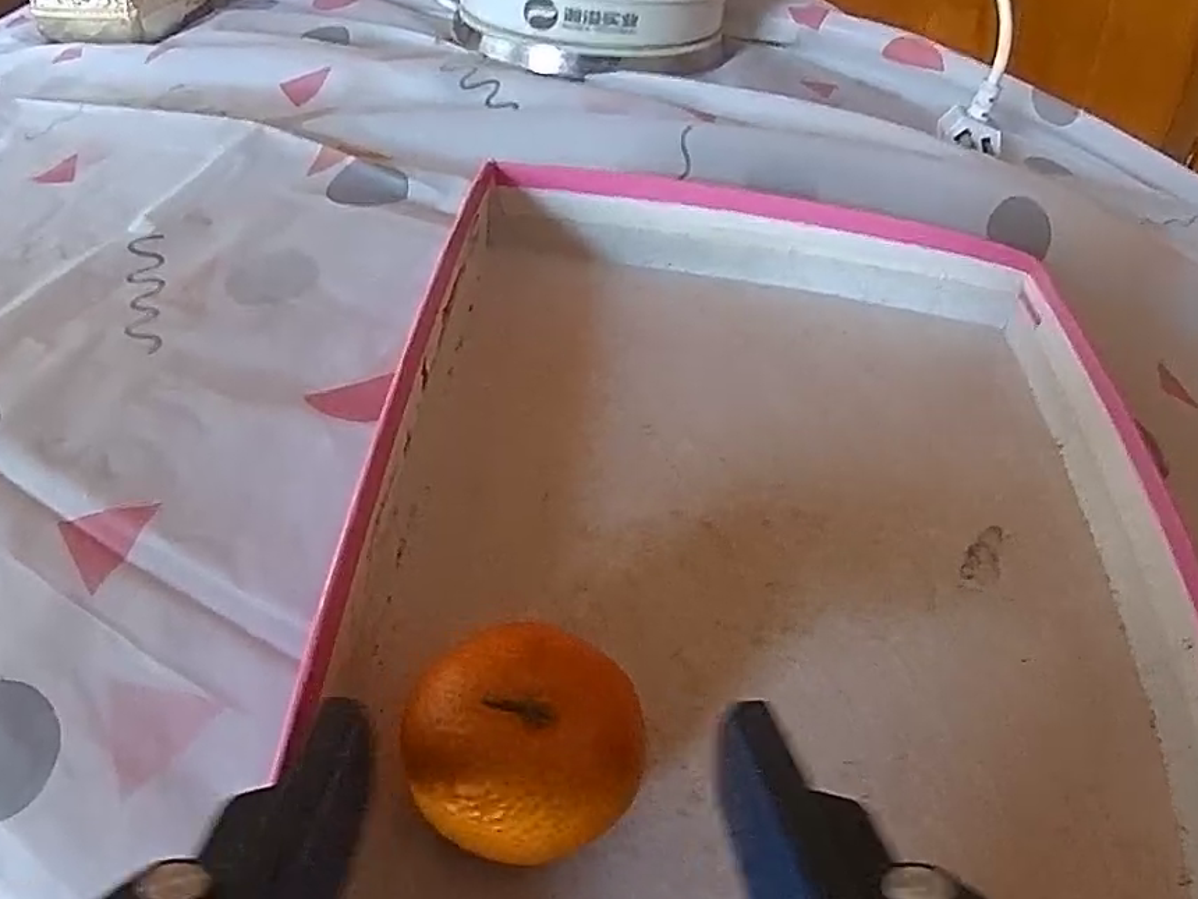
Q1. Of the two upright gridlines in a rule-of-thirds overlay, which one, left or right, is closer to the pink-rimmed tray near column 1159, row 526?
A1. right

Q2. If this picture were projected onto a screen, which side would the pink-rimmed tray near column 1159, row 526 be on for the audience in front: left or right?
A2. right

